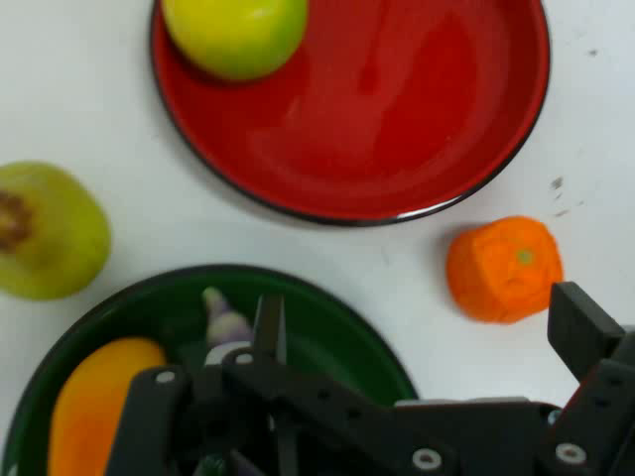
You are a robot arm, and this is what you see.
<question>Range to the red plate seen at [397, 129]? I need it in cm.</question>
<answer>Around 39.2 cm.</answer>
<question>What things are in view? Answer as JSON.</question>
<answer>["red plate", "green plate", "yellow-green fruit on the red plate", "yellow-green fruit on the table", "orange fruit on the table", "orange-yellow object on the green plate", "purple and white object with a green tip", "black gripper", "white table"]</answer>
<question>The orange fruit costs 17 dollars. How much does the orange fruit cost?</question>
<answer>The orange fruit costs 17 dollars.</answer>
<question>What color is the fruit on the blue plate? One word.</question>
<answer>Yellow-green (the plate's red)</answer>
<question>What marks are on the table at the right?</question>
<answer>Small dark specks or scuffs</answer>
